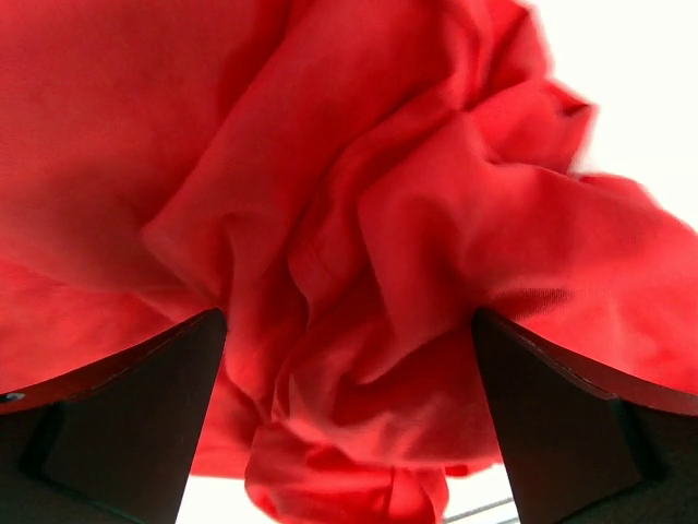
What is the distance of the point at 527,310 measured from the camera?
5.14 inches

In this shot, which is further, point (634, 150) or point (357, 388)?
point (634, 150)

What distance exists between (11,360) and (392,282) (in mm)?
153

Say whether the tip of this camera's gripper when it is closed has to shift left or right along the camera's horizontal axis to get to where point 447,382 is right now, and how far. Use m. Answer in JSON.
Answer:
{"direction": "right", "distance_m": 0.032}

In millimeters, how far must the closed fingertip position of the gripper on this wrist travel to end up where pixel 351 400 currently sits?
27

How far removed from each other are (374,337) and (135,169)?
90 millimetres

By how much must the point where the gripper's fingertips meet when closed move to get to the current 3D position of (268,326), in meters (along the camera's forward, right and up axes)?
(0.003, -0.028, -0.004)

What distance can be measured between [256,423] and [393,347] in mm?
93

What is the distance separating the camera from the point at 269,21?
0.117m

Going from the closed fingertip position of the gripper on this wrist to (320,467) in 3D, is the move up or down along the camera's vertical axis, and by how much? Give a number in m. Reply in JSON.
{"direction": "down", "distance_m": 0.060}

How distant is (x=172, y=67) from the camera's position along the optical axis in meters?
0.121

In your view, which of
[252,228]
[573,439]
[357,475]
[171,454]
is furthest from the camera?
[357,475]

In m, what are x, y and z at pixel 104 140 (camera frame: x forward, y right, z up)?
(0.126, -0.074, 0.038)

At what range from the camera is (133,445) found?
9.0 centimetres

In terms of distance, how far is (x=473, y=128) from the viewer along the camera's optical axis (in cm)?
11.8

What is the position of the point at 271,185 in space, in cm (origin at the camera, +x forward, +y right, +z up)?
(12.5, -2.4, 2.4)

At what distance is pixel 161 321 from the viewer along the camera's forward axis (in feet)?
0.540

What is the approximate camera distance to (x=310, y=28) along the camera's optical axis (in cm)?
11.1

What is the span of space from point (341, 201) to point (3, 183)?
0.101 meters

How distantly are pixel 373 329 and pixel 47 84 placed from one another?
0.115 metres

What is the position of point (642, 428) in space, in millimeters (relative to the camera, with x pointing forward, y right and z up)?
(63, 43, -24)

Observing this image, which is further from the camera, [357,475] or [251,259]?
[357,475]

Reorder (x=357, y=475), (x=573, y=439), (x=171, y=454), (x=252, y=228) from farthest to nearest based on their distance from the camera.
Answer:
(x=357, y=475) > (x=252, y=228) > (x=171, y=454) > (x=573, y=439)

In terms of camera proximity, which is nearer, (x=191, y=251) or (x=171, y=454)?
(x=171, y=454)

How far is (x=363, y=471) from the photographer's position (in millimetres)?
168

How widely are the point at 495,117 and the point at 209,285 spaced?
4.14 inches

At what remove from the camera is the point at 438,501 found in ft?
0.563
